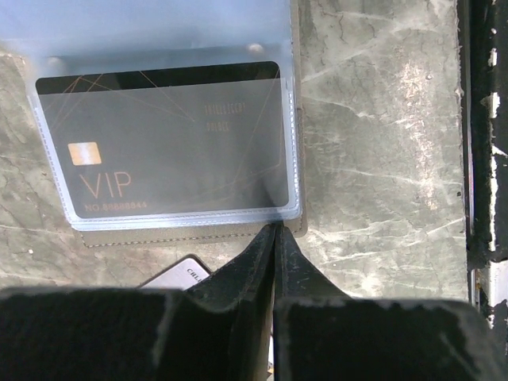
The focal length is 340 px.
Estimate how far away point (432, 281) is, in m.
0.174
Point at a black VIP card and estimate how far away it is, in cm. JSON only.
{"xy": [168, 134], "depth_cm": 12.5}
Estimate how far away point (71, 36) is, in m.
0.116
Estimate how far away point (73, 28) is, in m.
0.115
